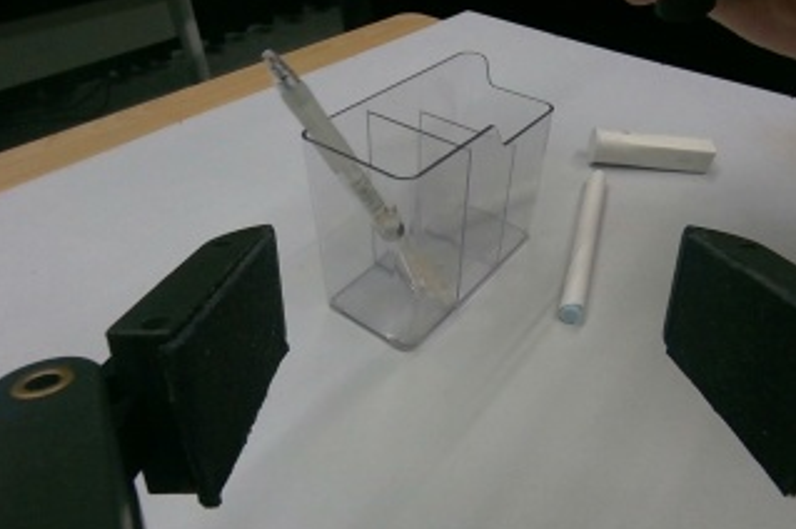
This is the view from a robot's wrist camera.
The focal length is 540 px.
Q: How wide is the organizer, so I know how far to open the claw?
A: Somewhere near 14.7 cm.
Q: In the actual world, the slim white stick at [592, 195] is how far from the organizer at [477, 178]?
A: I'd say 14.2 cm.
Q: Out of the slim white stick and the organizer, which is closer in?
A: Closer: the organizer
